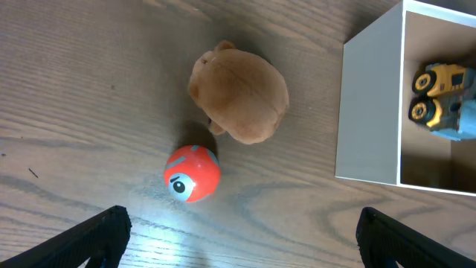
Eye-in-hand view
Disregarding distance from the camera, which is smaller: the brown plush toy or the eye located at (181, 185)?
the eye

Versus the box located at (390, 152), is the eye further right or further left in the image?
left

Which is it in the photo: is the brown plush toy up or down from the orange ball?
up

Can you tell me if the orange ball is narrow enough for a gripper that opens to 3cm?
no

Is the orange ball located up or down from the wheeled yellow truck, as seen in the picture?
down

